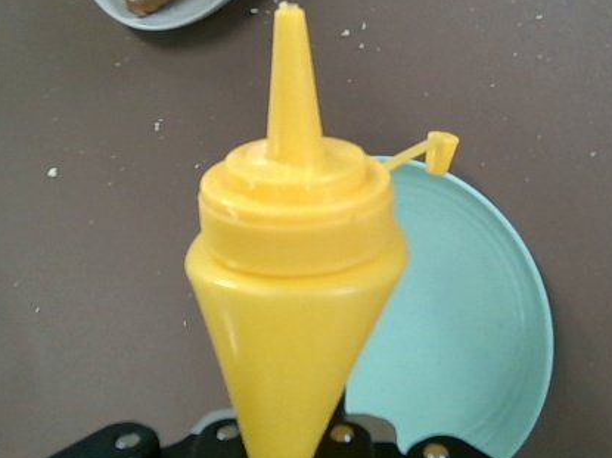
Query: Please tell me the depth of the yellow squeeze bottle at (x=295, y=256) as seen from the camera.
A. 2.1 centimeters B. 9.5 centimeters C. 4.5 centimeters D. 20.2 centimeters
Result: B.
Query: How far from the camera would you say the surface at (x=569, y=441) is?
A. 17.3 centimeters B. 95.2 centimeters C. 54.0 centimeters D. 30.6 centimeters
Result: D.
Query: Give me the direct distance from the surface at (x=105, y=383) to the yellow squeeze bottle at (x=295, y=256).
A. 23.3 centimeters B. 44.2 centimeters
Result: B.
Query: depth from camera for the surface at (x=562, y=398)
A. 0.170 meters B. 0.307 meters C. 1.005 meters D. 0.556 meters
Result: B.
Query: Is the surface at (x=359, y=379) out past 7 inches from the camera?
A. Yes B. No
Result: A.
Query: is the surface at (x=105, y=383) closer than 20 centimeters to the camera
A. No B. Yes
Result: A.
